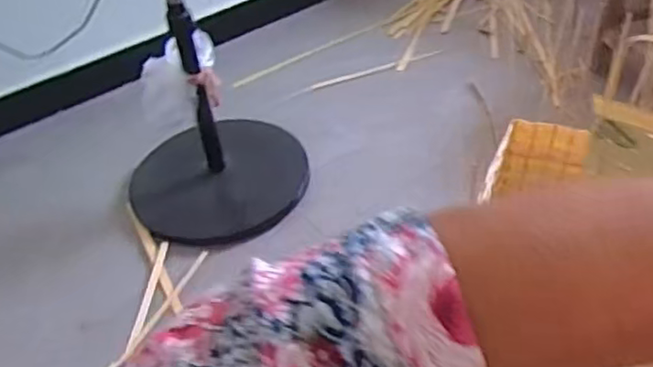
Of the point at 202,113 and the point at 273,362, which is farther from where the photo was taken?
the point at 202,113

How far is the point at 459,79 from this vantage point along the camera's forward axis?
65.14 inches

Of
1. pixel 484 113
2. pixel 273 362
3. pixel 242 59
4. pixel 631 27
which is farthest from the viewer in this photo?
pixel 242 59

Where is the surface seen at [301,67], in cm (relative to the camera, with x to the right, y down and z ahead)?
(-6.5, -30.6, 172.6)

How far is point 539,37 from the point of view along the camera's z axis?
1764 millimetres

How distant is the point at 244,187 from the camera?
1.405 metres

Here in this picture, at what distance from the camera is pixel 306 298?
184mm

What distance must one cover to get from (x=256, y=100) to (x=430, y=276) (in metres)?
1.520

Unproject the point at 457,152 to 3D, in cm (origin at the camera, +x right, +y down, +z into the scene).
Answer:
(28.8, -6.9, 142.9)

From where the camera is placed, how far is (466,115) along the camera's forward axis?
154.4cm

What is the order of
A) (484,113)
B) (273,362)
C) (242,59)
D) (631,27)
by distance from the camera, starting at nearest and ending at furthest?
(273,362) < (631,27) < (484,113) < (242,59)

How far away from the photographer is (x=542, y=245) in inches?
6.73

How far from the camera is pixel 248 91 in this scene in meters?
1.683

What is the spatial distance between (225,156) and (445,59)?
698mm

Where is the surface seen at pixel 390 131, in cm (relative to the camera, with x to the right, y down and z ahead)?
(15.3, -12.5, 155.7)

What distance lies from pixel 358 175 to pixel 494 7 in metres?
0.812

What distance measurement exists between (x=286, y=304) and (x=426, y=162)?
49.61 inches

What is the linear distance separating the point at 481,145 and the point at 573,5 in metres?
0.729

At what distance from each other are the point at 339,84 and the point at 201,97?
1.736 ft

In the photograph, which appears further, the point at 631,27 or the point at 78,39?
the point at 78,39

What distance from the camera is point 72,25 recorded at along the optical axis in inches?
62.56

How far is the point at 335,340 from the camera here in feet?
0.587

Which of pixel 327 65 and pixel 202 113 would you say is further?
pixel 327 65
